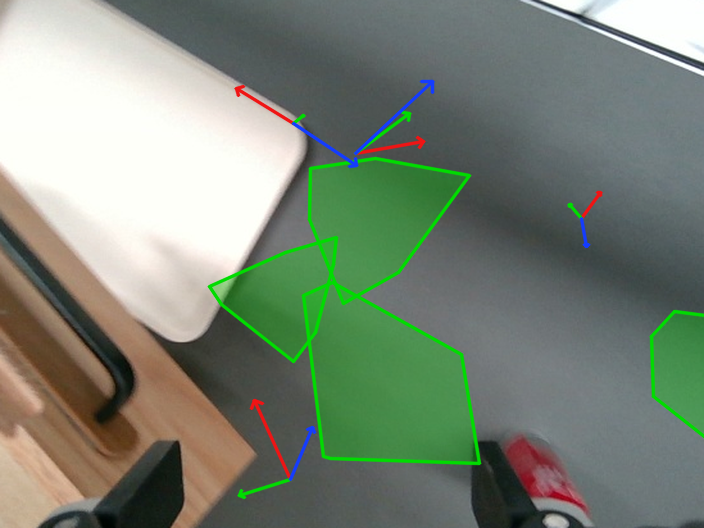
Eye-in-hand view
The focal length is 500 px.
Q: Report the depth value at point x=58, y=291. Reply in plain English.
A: Its depth is about 26.7 cm.
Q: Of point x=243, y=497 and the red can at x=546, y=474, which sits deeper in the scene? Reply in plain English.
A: Point x=243, y=497 sits farther back.
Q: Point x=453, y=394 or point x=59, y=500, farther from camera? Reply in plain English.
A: Point x=453, y=394 is deeper.
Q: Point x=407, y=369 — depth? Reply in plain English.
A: Maybe 50.1 cm.
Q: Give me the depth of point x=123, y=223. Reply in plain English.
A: It's roughly 53.3 cm from the lens.
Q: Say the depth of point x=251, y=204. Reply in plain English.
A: It's about 51.2 cm away.
